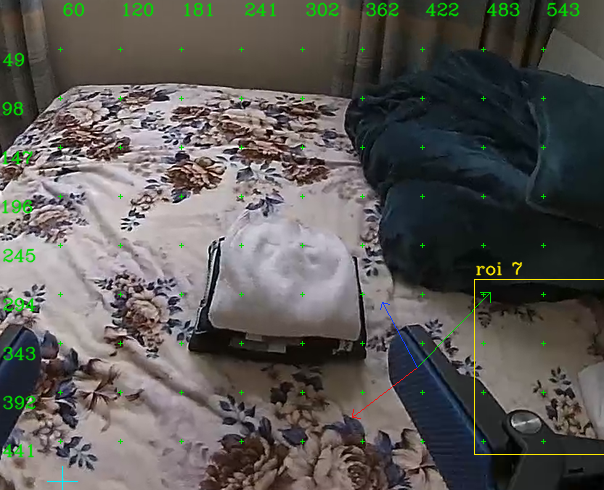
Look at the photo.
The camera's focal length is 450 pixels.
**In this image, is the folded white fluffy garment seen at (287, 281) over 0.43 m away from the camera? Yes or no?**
Yes

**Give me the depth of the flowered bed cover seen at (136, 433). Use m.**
0.621 m

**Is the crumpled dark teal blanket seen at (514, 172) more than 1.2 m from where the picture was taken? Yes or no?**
No

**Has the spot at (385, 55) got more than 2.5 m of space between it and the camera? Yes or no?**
No

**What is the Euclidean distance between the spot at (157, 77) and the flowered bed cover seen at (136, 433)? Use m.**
1.637 m

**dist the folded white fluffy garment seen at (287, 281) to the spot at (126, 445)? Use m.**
0.398 m

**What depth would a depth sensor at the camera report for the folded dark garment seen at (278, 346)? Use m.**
0.753 m

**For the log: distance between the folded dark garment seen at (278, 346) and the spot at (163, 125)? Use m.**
0.892 m

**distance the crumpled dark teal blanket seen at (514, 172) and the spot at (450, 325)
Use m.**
0.348 m

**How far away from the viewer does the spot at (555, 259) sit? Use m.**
0.843 m

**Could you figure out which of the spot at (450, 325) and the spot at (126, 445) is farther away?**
The spot at (450, 325)

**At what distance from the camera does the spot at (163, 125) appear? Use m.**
1.326 m

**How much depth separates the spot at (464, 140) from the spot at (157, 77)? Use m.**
0.821 m

